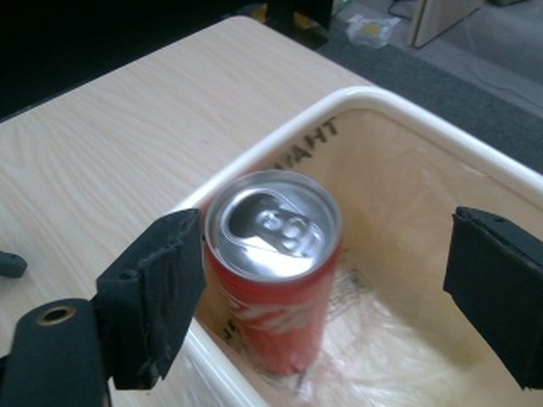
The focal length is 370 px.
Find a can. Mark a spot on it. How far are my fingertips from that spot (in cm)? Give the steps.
Where the fingertips would meet: at (320, 224), depth ~ 11.2 cm
Can: at (272, 223), depth ~ 15.1 cm
Forward = object depth - fingertip depth = 15.1 - 11.2 = 3.9 cm
Right of the fingertips ~ -1.7 cm
Down from the fingertips ~ 0.2 cm
Distance = sqrt(forward**2 + right**2 + down**2) = sqrt(3.9**2 + (-1.7)**2 + 0.2**2) = 4.3 cm
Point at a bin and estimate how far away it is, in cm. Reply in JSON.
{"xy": [403, 168], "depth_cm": 21.9}
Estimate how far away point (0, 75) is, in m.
0.697
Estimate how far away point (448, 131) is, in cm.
18.6
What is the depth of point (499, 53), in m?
1.601
